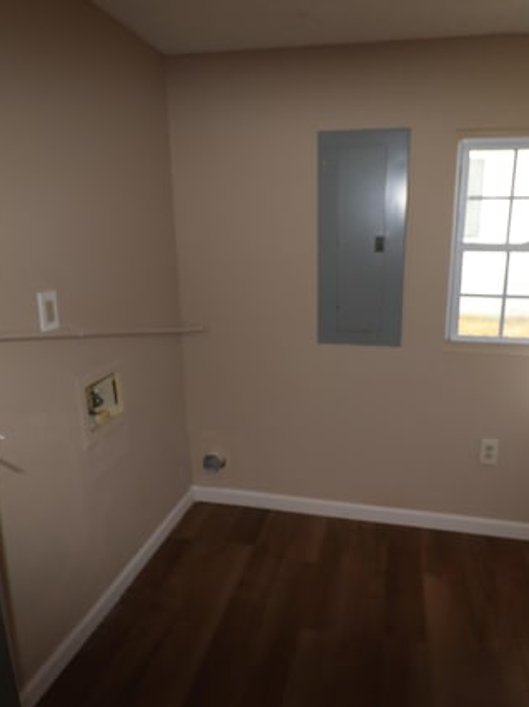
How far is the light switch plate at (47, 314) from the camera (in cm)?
155.1
